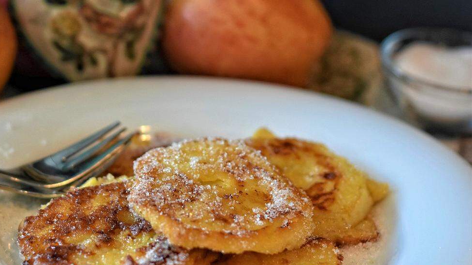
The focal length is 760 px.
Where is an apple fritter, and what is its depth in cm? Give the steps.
Location: (220, 198)
Opposite edges: (135, 175), (310, 222)
Apparent size = sqrt((310 - 135)**2 + (222 - 175)**2) = 181 px
Actual size ~ 7.5 cm
Depth = focal length * actual size / apparent size = 760 * 7.5 / 181 = 31.5 cm
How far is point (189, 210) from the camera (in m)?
0.30
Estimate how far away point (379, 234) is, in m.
0.35
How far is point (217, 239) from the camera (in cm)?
29.2
